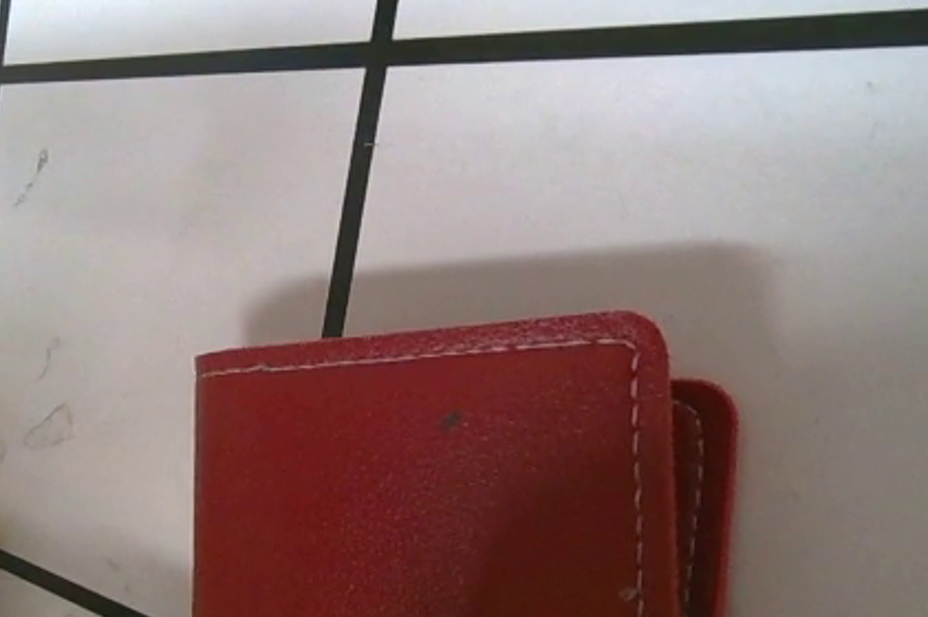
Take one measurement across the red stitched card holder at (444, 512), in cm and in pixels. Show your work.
Real span ≈ 6.9 cm
Edges: (197, 550), (721, 550)
Apparent span = 721 − 197 = 524 px
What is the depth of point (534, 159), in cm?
11.7
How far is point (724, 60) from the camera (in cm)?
10.4
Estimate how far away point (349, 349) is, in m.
0.108
